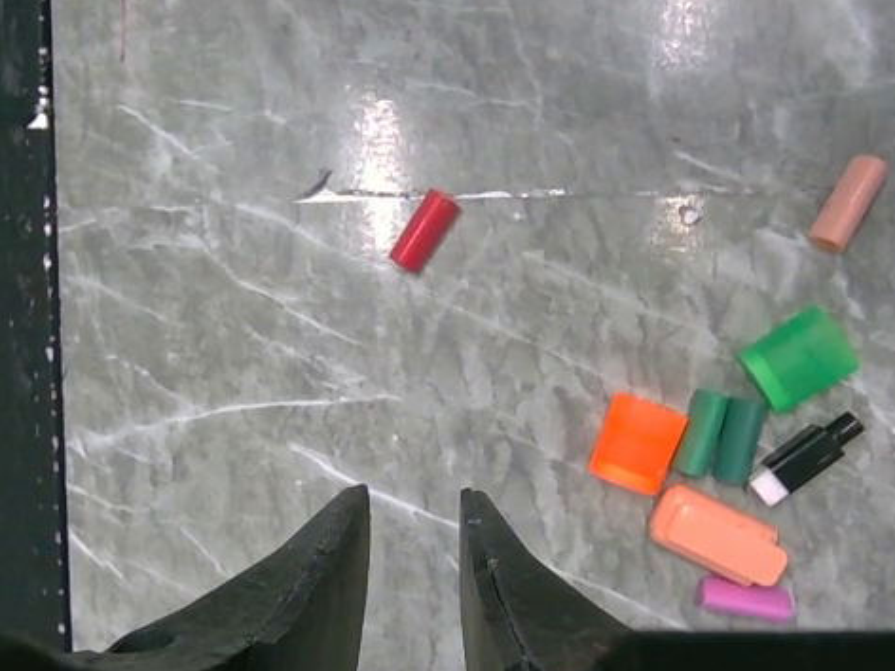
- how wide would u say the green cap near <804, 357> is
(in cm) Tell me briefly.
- The green cap near <804, 357> is roughly 3 centimetres across.
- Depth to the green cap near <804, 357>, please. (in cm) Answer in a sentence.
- Along the camera's viewing axis, the green cap near <804, 357> is 25 centimetres out.
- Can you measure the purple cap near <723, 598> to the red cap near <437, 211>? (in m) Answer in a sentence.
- Measured in 3D, the distance from the purple cap near <723, 598> to the red cap near <437, 211> is 0.17 metres.
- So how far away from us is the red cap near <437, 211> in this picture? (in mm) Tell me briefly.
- The depth of the red cap near <437, 211> is 274 millimetres.
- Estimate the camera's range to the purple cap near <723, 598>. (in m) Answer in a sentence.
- Relative to the camera, the purple cap near <723, 598> sits at a depth of 0.27 metres.
